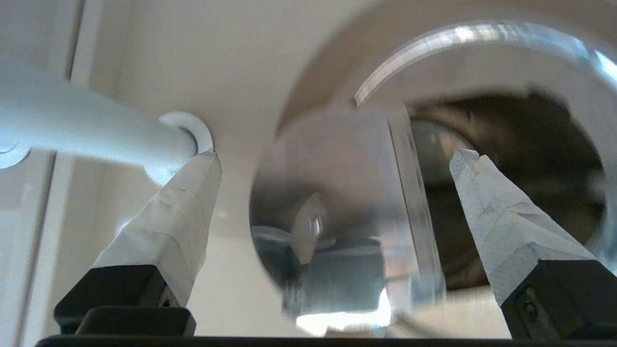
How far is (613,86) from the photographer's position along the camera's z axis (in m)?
0.209

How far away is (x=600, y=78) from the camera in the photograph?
0.210 metres

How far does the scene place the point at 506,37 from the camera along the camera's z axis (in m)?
0.219

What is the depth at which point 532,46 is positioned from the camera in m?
0.217

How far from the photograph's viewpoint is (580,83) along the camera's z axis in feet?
0.696

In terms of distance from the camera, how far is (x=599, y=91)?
0.690 feet
